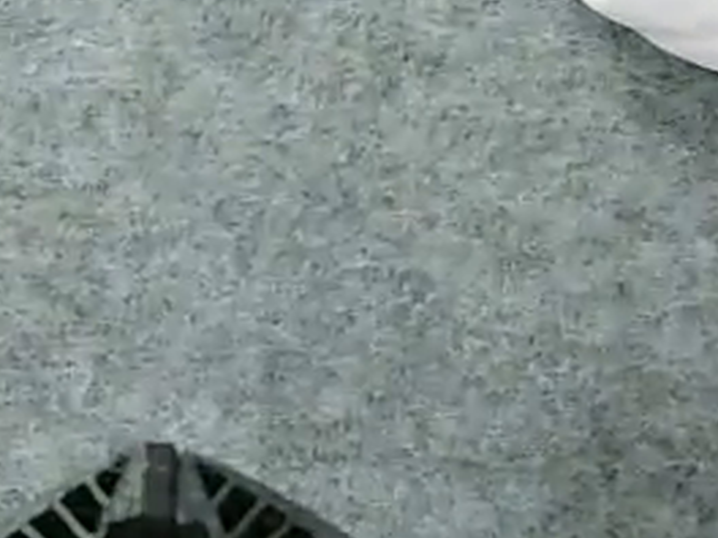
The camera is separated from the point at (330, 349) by 20.8 centimetres.
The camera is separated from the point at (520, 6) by 22.5 centimetres.
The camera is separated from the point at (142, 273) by 21.8 centimetres.
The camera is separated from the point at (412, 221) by 21.4 centimetres.
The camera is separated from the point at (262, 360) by 20.9 centimetres.
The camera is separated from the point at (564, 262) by 20.7 centimetres.
